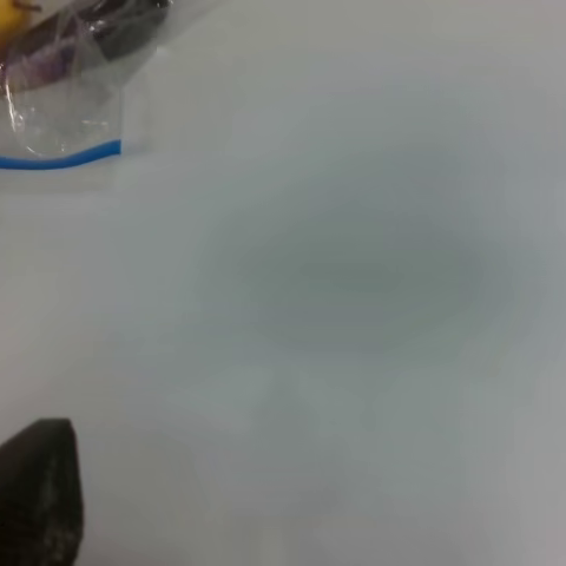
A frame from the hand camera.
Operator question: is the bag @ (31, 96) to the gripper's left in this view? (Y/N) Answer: Y
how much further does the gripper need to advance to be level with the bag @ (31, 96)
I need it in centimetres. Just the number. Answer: 40
